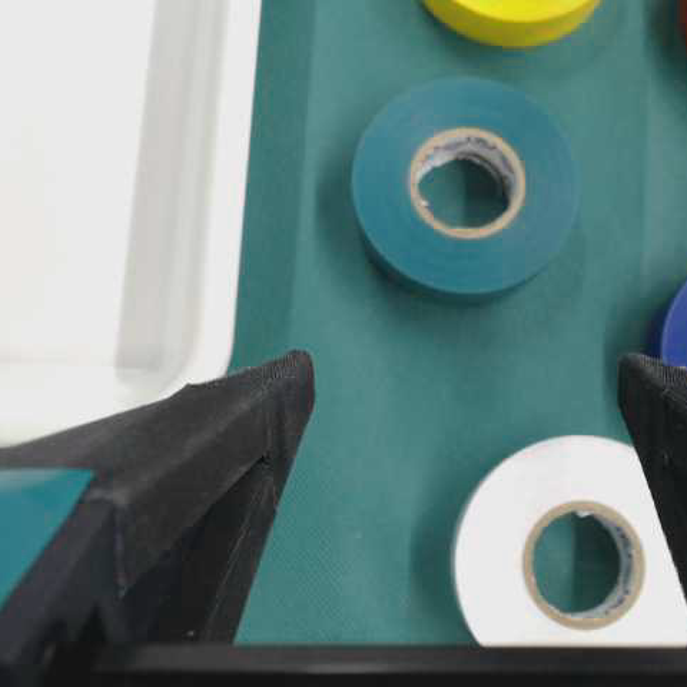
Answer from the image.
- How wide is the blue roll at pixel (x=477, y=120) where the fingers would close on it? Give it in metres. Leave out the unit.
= 0.071
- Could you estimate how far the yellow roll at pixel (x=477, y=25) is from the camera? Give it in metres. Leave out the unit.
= 0.305
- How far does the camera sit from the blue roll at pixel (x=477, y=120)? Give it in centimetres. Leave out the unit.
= 29.1
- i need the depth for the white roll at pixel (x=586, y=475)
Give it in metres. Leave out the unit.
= 0.274
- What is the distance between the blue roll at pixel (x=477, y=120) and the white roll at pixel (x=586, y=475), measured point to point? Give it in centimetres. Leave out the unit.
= 11.7
